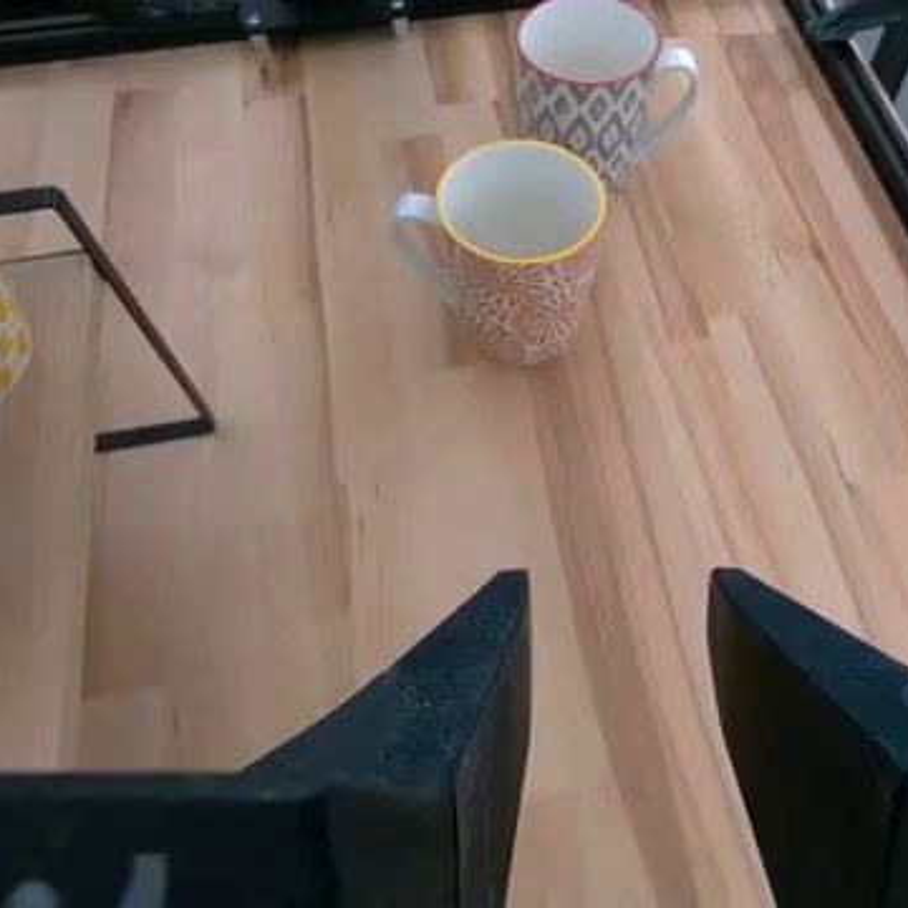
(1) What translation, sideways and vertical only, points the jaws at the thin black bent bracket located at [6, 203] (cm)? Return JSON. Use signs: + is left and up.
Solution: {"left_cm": 21.8, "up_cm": 4.0}
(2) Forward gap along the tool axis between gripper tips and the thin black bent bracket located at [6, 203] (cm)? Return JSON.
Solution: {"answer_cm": 22.7}
